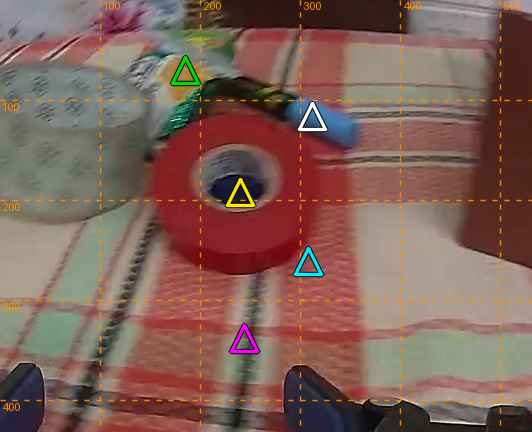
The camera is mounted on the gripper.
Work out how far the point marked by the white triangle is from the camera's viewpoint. It's roughly 320 mm from the lens.
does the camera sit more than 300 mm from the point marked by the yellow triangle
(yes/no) no
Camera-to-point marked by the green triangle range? Depth: 309 mm.
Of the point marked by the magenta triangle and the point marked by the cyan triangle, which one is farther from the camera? The point marked by the cyan triangle is further away.
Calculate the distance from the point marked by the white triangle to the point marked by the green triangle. Close to 75 mm.
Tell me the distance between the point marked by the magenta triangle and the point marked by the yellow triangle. Best guess: 68 mm.
